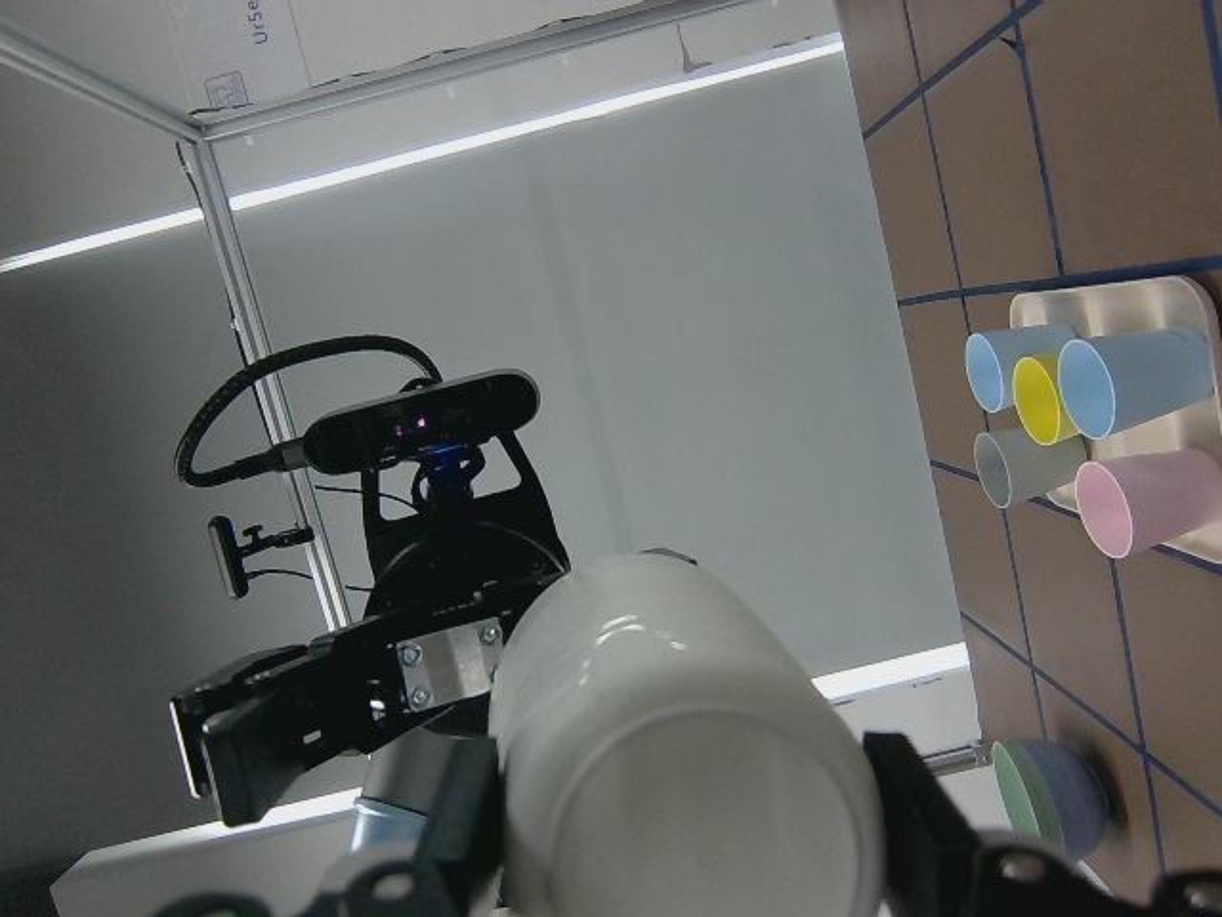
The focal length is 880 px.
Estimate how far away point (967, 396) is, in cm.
110.4
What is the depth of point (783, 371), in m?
2.02
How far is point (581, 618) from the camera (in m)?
0.17
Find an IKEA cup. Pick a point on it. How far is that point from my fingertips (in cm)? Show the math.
Where the fingertips would meet: pixel (682, 785), depth ~ 16.0 cm
IKEA cup: pixel (1138, 501), depth ~ 63.7 cm
Ahead = object depth - fingertip depth = 63.7 - 16.0 = 47.7 cm
Right of the fingertips ~ 36.3 cm
Down from the fingertips ~ -2.5 cm
Straight-line distance = sqrt(ahead**2 + right**2 + down**2) = sqrt(47.7**2 + 36.3**2 + (-2.5)**2) = 60.0 cm
